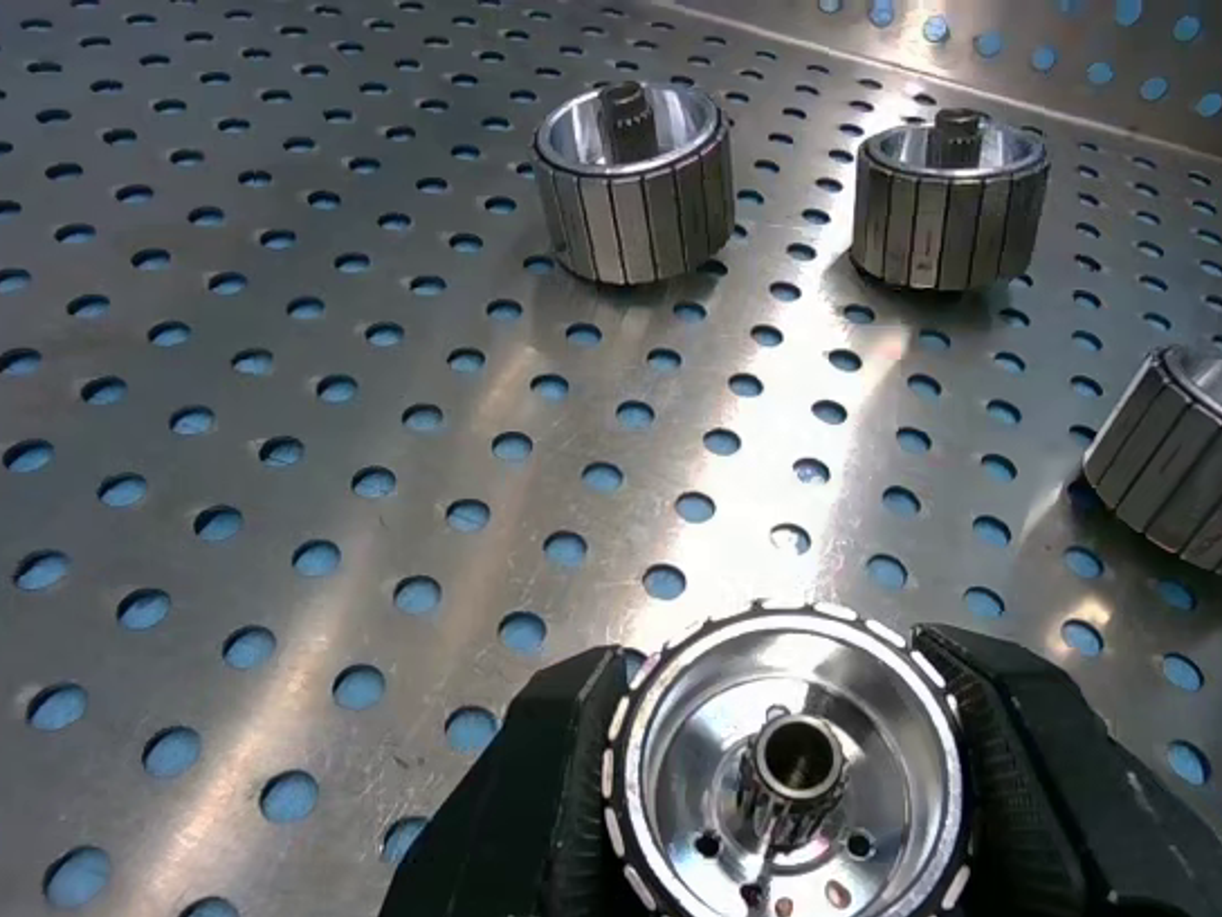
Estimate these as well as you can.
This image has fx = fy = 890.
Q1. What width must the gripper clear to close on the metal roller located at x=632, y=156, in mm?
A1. Approximately 38 millimeters.

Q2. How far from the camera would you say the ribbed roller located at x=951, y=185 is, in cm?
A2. Approximately 16.9 centimeters.

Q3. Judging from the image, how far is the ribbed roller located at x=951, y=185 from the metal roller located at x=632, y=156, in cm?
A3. Approximately 6.3 centimeters.

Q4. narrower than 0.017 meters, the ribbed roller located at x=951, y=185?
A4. No.

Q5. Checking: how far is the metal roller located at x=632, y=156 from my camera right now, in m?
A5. Approximately 0.176 meters.

